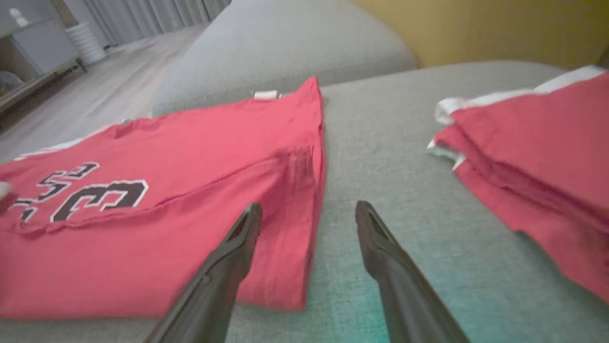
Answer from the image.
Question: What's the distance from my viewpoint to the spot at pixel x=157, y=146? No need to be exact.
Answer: About 23 cm

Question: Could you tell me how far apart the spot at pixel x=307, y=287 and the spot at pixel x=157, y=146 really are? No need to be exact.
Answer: About 21 cm

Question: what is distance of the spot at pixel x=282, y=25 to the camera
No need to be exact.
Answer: About 55 cm

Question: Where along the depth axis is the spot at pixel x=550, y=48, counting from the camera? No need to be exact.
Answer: About 36 cm

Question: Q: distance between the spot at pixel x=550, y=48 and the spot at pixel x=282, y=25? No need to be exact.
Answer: About 52 cm

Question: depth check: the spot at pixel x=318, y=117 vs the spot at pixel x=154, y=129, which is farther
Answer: The spot at pixel x=154, y=129

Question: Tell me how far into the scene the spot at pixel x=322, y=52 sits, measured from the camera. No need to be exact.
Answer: About 44 cm

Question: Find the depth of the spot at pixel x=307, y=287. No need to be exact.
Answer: About 11 cm

